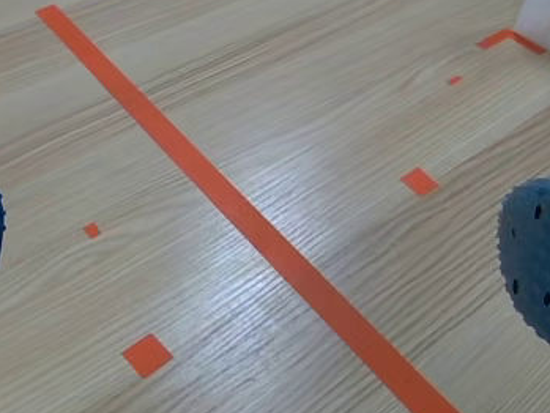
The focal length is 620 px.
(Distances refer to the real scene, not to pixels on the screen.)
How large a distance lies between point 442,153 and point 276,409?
22.3 centimetres

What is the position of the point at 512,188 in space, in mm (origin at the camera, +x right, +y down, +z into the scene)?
(158, -13, 434)

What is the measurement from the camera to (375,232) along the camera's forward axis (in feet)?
1.302

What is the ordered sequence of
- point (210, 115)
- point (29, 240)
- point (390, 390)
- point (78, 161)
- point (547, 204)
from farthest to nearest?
point (210, 115) → point (78, 161) → point (29, 240) → point (390, 390) → point (547, 204)

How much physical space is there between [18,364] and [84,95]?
0.214 metres

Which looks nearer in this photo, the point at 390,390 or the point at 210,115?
the point at 390,390

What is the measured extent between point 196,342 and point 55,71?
0.253 metres

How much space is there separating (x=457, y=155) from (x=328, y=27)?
165 mm

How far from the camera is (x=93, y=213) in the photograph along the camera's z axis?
38.1cm

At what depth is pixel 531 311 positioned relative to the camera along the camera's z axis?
0.105 metres

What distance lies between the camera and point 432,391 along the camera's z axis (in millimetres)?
335

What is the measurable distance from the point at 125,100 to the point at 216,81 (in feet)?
0.237

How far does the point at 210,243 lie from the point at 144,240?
40mm

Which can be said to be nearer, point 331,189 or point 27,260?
point 27,260

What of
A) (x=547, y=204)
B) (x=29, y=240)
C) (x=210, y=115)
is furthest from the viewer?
(x=210, y=115)

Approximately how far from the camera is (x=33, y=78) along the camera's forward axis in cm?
45.5

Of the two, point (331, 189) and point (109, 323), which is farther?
point (331, 189)

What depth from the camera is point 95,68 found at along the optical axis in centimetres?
46.9

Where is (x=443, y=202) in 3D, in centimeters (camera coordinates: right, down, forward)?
(10.9, -0.3, 42.0)

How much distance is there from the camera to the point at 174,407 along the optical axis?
0.312 m

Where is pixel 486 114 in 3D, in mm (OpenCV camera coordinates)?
(157, -70, 481)

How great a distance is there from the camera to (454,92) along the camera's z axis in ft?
1.622

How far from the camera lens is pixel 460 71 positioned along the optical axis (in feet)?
1.678
